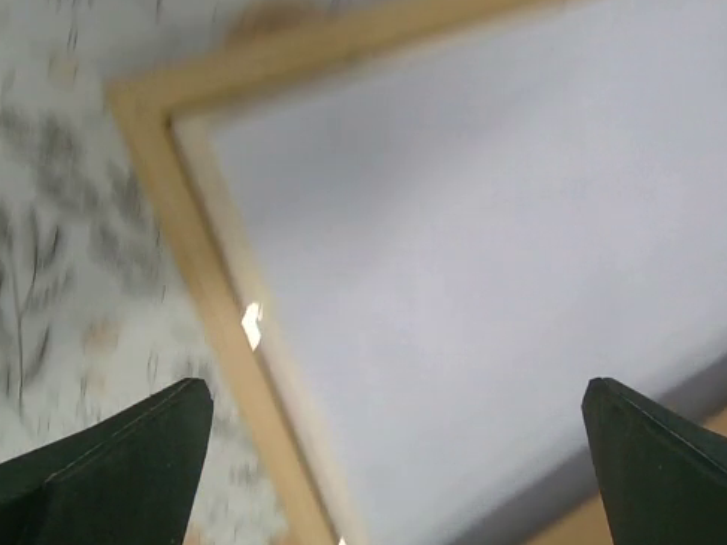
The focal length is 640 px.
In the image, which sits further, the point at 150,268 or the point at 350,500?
the point at 350,500

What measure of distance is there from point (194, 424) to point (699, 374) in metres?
0.291

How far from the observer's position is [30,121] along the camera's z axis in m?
0.240

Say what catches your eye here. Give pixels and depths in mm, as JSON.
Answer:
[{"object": "white sheet", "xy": [551, 238], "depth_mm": 295}]

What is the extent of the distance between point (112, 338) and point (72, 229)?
45 mm

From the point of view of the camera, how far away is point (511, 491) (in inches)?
12.46

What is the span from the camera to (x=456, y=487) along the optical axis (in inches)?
12.15

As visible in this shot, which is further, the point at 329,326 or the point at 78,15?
the point at 329,326

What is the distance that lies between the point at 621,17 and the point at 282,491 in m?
0.261

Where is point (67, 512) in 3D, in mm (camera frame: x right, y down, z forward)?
(-39, 32, 86)

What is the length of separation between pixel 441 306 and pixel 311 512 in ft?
0.367

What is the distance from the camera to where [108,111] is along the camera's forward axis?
0.245 metres

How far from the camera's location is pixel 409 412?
29.6cm

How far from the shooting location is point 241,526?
11.31 inches

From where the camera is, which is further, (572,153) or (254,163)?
(572,153)

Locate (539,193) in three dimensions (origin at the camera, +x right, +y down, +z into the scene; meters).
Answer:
(0.081, -0.036, 0.290)

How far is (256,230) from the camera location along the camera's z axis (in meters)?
0.265

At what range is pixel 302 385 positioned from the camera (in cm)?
28.1
